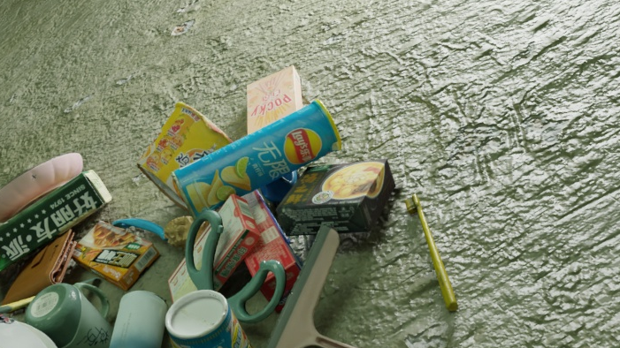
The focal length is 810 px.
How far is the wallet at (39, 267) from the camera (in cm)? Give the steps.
Opposite edges: (2, 300), (72, 249)
Physical size across the line of sight ≈ 13.1 cm
Apparent size = √((72 - 2)² + (300 - 249)²) = 87 px
Depth = focal length · physical size / apparent size = 810 · 13.1 / 87 = 122.0 cm
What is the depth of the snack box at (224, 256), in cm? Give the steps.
Opposite edges: (250, 207), (171, 297)
Physical size across the line of sight ≈ 15.0 cm
Apparent size = √((250 - 171)² + (297 - 207)²) = 120 px
Depth = focal length · physical size / apparent size = 810 · 15.0 / 120 = 101.2 cm
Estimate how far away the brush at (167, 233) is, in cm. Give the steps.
Opposite edges: (114, 221), (184, 244)
Physical size across the line of sight ≈ 10.6 cm
Apparent size = √((184 - 114)² + (244 - 221)²) = 74 px
Depth = focal length · physical size / apparent size = 810 · 10.6 / 74 = 116.0 cm
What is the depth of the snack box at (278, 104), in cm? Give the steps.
Opposite edges: (293, 65), (248, 133)
Physical size across the line of sight ≈ 12.7 cm
Apparent size = √((293 - 248)² + (133 - 65)²) = 82 px
Depth = focal length · physical size / apparent size = 810 · 12.7 / 82 = 125.5 cm
